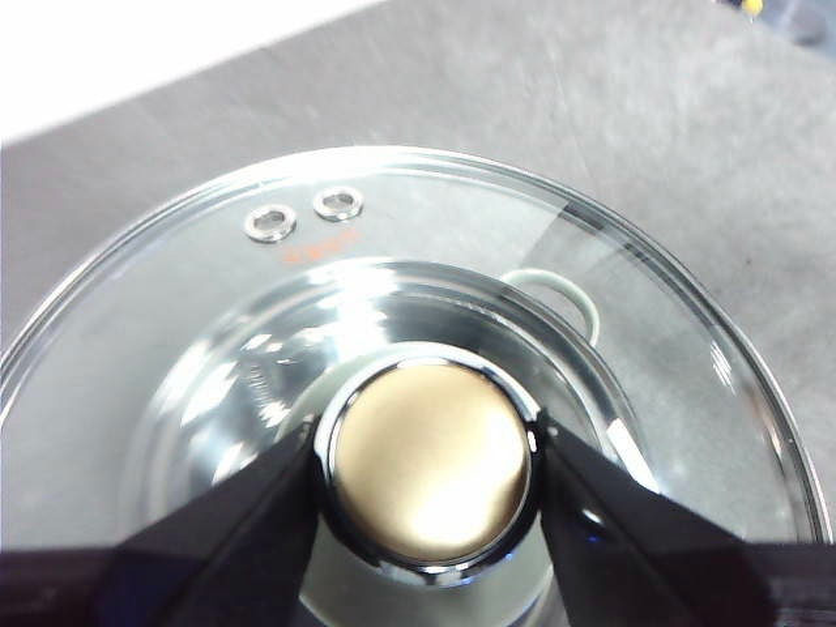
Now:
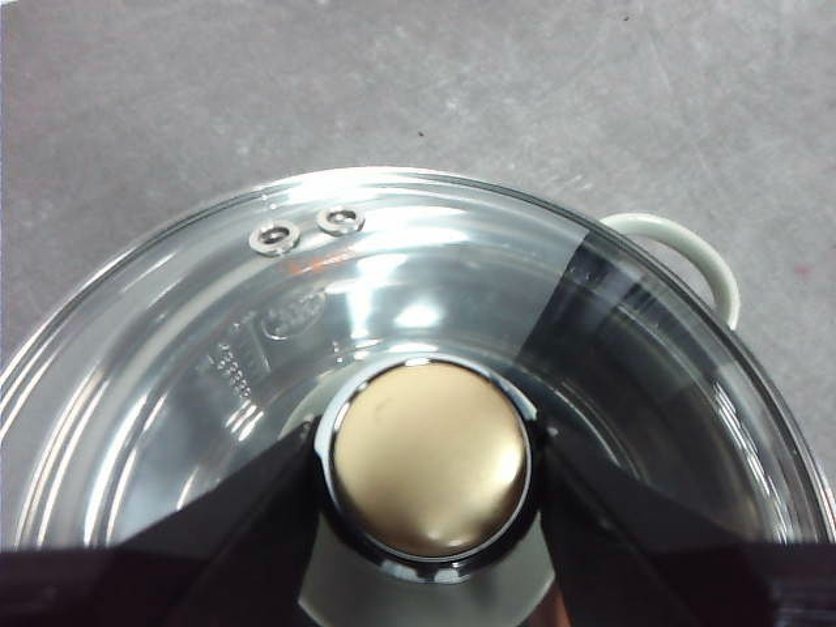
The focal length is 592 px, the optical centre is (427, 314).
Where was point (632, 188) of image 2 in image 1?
[559, 254]
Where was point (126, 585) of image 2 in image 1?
on the gripper
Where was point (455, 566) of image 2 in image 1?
moved
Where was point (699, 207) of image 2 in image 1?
[611, 267]
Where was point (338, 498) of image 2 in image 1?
moved
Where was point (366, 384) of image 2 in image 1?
moved
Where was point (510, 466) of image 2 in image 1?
moved
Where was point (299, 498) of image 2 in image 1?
on the gripper
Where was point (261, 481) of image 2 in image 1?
on the gripper
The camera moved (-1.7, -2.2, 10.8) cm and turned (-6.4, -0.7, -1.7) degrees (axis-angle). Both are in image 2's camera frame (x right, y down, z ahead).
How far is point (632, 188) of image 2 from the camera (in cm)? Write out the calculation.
Match in image 1: (559, 254)
Lens distortion: small
Without the rotation = (559, 254) rotated by (6.4, 0.7, 1.7) degrees = (572, 190)
Parallax in x = 572 - 632 = -60 px
Pixels from centre = 572 - 427 = 145 px
Depth = (focal length * move right - pixels from centre * move ahead) / parallax = (592 * (-1.7) - 145 * 10.8) / (-60) = (-1006.4 - 1566) / (-60) = -2572.4 / (-60) = 42.9 cm
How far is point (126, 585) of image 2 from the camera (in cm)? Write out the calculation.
Match in image 1: it moves with the camera, so can't triangulate
Depth: about 5.6 cm
